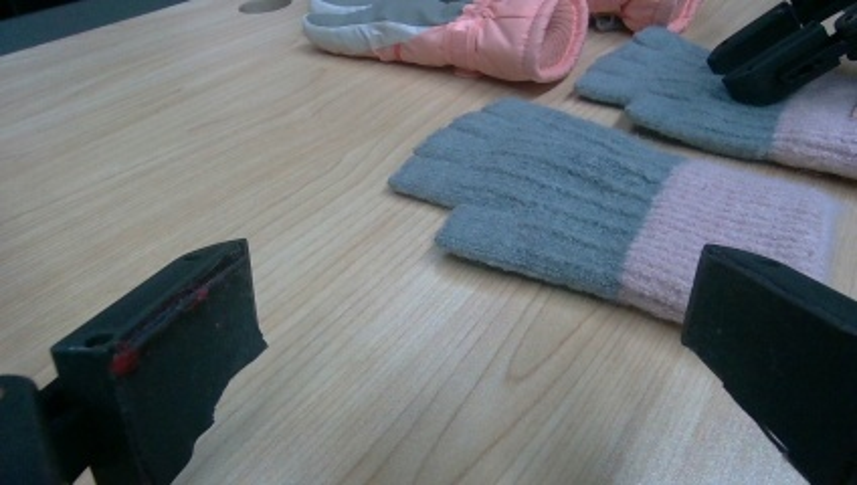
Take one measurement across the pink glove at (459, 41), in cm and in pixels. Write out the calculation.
True span ~ 18.2 cm
Edge pixels: (312, 41), (583, 41)
Span in pixels = 583 - 312 = 271 px
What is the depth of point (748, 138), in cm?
19.8
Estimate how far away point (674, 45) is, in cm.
26.2
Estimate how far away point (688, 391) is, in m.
0.127
